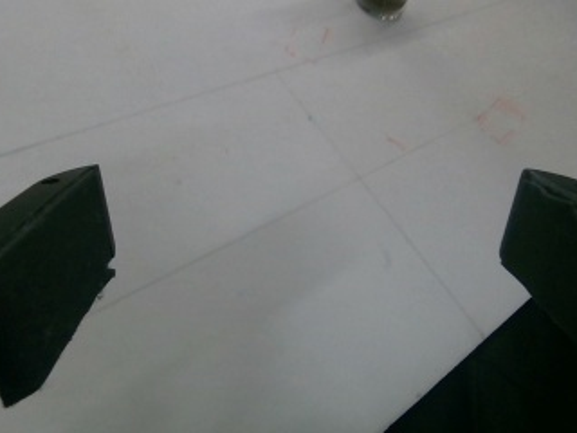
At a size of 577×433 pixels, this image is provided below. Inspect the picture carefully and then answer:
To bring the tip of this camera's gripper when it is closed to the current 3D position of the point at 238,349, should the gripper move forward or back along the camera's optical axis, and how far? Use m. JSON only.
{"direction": "forward", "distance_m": 0.062}

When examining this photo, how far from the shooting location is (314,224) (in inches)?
8.21

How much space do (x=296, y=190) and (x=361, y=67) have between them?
0.396 feet

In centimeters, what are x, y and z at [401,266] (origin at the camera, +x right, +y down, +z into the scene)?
(6.0, 2.6, 20.9)

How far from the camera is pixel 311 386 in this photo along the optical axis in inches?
6.68

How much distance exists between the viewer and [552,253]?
0.072m

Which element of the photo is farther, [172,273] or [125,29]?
[125,29]

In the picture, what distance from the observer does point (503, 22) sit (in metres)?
0.352

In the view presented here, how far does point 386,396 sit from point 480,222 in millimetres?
121

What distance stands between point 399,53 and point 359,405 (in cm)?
24.6

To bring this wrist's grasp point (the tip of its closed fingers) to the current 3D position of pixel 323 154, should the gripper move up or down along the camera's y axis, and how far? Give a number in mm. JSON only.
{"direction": "up", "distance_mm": 32}

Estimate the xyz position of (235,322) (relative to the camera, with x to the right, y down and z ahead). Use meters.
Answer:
(-0.024, 0.047, 0.175)

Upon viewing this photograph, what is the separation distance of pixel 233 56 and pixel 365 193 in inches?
4.89

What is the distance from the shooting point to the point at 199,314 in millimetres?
173

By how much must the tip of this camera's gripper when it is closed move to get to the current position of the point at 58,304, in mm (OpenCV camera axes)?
(-43, 20, -41)

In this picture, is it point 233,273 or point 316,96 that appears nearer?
point 233,273

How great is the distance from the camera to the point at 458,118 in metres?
0.277

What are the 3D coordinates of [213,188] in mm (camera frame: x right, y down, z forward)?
(-39, -15, 204)

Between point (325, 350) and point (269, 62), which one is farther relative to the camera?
point (269, 62)

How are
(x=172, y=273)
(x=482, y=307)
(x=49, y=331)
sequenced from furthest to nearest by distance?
(x=482, y=307) → (x=172, y=273) → (x=49, y=331)

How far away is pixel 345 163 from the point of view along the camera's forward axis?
0.234 metres

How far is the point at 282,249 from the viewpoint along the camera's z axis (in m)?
0.197

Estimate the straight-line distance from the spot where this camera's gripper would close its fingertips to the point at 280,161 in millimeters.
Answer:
118

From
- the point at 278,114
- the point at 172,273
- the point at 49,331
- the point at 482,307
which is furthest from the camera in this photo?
the point at 278,114

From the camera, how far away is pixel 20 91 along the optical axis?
0.673 ft

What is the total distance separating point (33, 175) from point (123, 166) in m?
0.041

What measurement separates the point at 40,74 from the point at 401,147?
0.215 m
